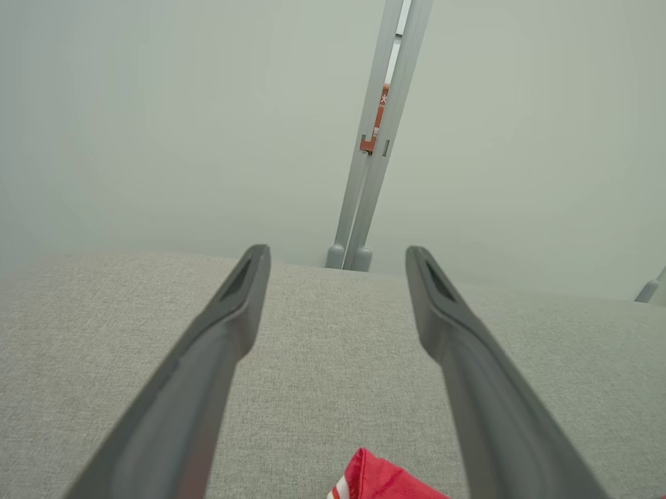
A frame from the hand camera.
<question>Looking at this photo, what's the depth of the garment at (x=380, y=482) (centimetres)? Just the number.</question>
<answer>21.0</answer>
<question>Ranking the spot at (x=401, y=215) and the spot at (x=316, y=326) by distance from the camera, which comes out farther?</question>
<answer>spot at (x=401, y=215)</answer>
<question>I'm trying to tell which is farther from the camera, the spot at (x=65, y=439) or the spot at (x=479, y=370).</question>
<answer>spot at (x=65, y=439)</answer>
